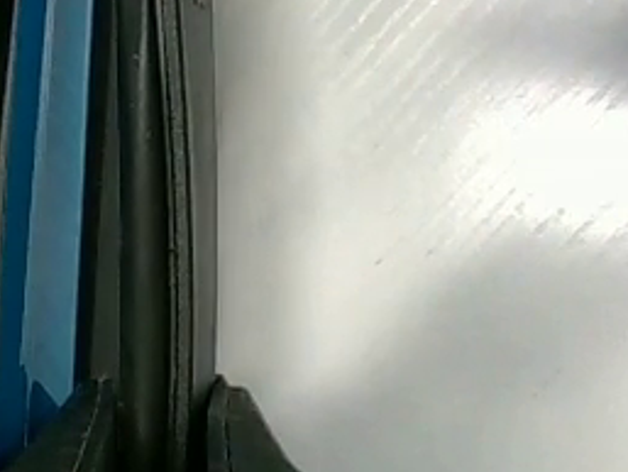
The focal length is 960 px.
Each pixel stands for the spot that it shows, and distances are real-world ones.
* **d(point (x=362, y=196), point (x=470, y=196)):** 2 cm.
* **d(point (x=507, y=182), point (x=270, y=258)):** 5 cm.
* **d(point (x=287, y=424), point (x=619, y=69)):** 10 cm.
